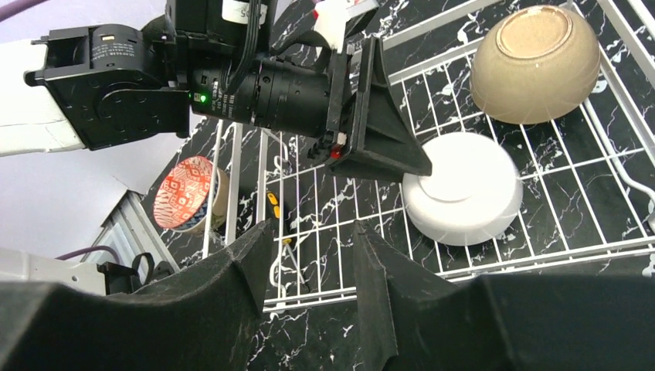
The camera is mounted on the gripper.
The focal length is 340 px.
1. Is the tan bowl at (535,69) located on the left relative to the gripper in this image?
no
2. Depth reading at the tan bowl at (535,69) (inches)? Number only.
11
